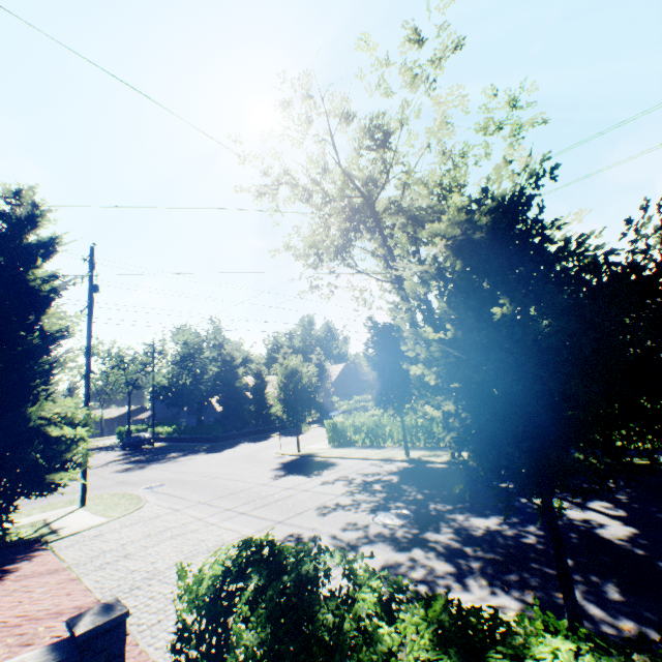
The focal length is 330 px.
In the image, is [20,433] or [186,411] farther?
[186,411]

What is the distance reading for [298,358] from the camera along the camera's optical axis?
73.6ft

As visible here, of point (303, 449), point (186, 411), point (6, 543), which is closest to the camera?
point (6, 543)

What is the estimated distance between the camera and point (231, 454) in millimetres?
24672

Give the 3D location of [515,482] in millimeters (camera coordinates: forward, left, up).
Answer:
(3957, -2207, -1812)

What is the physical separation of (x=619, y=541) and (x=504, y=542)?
6.90 ft

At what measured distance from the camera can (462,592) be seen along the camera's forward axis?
17.9 ft

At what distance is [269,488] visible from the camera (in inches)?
532

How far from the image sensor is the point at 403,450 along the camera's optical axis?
18.2m

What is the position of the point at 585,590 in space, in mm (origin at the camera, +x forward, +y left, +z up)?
(5215, -4017, -4082)

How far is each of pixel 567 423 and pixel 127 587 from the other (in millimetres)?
8684

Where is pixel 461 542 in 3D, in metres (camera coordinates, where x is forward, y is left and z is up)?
(7.15, -2.83, -4.57)

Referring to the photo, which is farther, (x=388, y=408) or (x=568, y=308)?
(x=388, y=408)

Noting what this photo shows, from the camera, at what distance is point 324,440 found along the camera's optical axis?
86.7 feet

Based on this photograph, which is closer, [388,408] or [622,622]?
[622,622]

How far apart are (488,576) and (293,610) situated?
468 centimetres

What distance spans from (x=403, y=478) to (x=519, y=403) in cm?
1028

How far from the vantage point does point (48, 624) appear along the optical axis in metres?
5.66

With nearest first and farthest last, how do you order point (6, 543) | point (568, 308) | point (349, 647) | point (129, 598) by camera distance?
point (349, 647) < point (568, 308) < point (129, 598) < point (6, 543)

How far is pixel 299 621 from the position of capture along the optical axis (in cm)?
267

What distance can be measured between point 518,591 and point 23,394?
559 inches

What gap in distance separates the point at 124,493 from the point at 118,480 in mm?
5105

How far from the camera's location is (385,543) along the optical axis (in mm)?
7504
